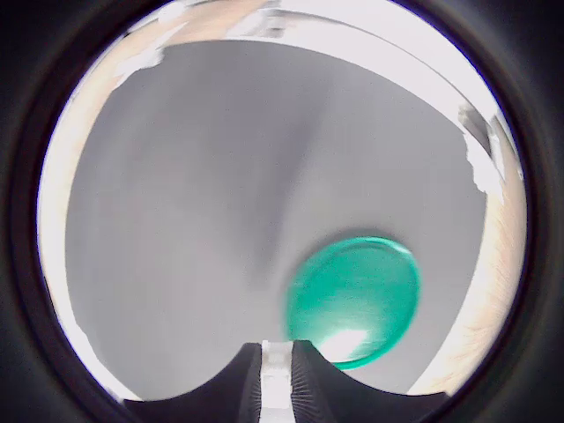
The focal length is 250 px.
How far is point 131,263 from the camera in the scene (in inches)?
5.21

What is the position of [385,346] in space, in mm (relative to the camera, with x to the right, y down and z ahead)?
(65, 83, 124)

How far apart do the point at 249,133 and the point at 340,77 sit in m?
0.075

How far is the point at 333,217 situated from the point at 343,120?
0.059m

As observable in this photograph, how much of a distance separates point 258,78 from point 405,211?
12.6 cm

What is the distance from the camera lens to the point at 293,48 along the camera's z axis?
139 mm

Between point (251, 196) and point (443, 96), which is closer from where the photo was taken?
point (251, 196)

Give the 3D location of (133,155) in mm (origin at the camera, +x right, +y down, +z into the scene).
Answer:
(-107, -45, 136)

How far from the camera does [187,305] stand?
0.429 feet

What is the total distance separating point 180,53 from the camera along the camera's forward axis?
141 millimetres

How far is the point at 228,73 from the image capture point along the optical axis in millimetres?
138

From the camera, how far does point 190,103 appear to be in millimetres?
138

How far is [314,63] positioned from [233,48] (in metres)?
0.065

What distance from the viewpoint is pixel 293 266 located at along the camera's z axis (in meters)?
0.132

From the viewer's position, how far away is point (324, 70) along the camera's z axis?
13.8 centimetres

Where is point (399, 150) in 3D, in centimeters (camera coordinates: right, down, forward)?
(7.2, -4.3, 13.5)

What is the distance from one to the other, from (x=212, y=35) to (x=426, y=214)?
226mm

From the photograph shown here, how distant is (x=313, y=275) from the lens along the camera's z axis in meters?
0.129

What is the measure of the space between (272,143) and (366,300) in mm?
104

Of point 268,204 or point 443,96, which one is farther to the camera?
point 443,96
